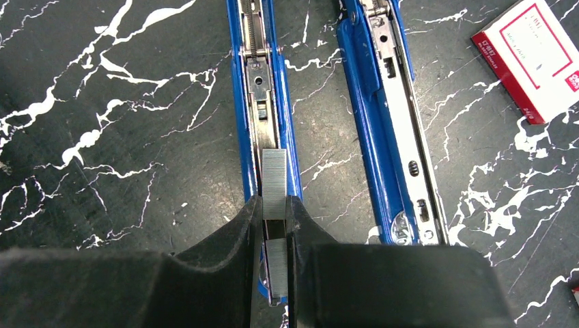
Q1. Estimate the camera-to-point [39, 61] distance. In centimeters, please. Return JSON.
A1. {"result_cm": 17.7}

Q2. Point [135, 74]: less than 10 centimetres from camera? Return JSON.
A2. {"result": false}

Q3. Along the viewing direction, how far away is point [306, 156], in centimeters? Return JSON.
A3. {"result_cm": 18.5}

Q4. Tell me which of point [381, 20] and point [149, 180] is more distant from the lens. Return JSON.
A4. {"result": "point [149, 180]"}

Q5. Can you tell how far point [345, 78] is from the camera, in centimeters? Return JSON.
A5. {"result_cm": 18.3}

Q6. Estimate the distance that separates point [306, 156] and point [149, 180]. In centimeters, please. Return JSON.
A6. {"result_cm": 9.8}

